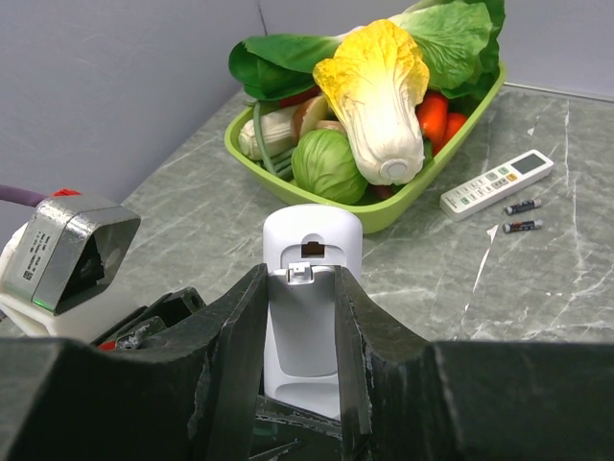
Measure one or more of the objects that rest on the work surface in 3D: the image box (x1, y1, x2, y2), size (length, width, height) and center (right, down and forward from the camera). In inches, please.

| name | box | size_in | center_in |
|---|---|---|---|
| green plastic basket | [224, 62, 507, 234] | [13.6, 6.7, 3.2] | [2.3, -2.5, 18.8] |

